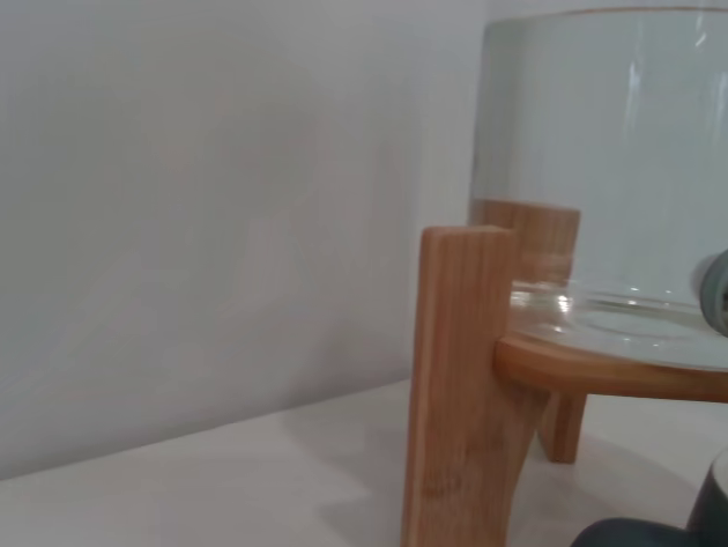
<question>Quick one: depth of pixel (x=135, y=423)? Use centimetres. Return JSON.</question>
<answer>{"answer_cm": 39.2}</answer>
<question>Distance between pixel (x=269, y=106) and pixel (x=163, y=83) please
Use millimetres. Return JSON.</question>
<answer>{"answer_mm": 65}</answer>
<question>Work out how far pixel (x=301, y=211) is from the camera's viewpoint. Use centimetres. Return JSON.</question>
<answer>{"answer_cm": 43.4}</answer>
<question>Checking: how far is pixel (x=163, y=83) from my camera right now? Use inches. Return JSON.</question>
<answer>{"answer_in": 14.0}</answer>
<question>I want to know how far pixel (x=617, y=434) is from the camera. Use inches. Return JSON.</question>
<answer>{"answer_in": 17.5}</answer>
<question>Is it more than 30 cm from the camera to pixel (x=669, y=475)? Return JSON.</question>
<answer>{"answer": true}</answer>
